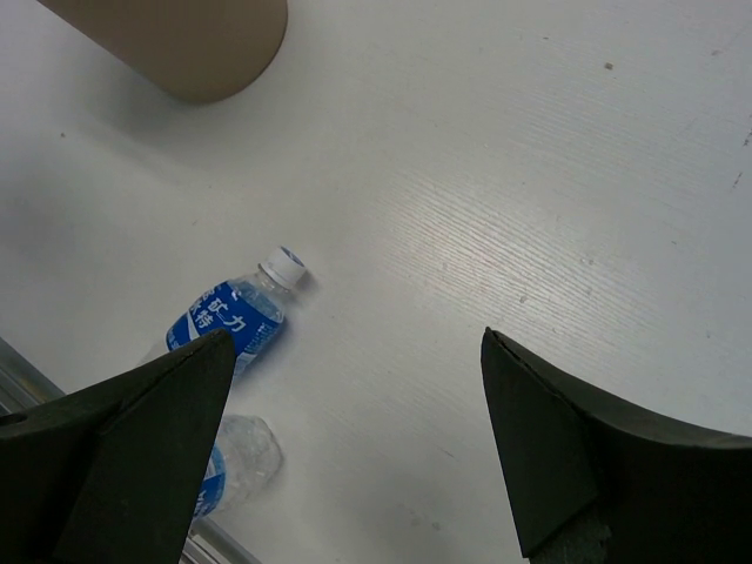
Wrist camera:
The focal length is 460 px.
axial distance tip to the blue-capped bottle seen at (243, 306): 12.3 centimeters.
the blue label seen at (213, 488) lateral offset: 9.3 centimeters to the left.
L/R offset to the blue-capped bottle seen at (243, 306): 9.2 centimeters to the left.
